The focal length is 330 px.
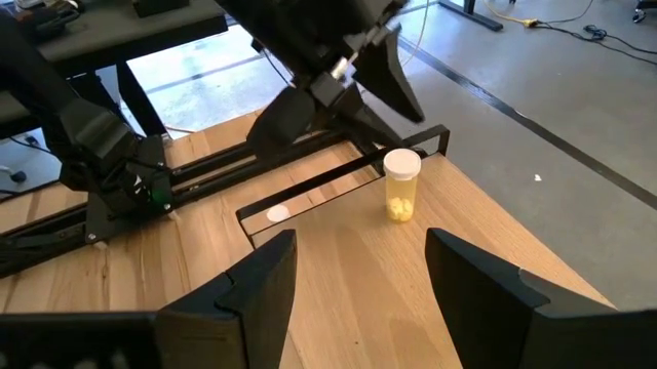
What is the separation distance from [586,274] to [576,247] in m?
0.12

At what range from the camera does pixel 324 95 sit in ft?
0.75

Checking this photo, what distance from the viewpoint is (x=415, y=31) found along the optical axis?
2.68m

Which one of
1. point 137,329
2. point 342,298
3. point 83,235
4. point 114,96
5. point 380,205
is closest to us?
point 137,329

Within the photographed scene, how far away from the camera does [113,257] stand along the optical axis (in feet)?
1.52

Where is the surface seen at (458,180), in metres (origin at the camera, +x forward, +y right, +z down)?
(0.303, 0.112, -0.003)

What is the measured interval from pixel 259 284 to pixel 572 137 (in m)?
2.07

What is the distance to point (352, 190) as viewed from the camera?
1.013 ft

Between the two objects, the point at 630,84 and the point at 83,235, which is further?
the point at 630,84

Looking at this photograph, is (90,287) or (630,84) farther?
(630,84)

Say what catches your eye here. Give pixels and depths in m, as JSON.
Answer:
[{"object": "yellow bottle", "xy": [399, 185], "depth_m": 0.246}]

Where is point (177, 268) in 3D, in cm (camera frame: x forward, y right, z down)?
(44.2, -21.2, 11.2)

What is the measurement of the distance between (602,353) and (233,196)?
0.52m

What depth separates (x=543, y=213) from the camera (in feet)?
4.68

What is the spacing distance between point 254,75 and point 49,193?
6.847 ft

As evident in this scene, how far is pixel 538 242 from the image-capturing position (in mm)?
250

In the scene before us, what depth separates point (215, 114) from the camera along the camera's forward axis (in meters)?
2.19

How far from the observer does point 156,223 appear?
499 mm
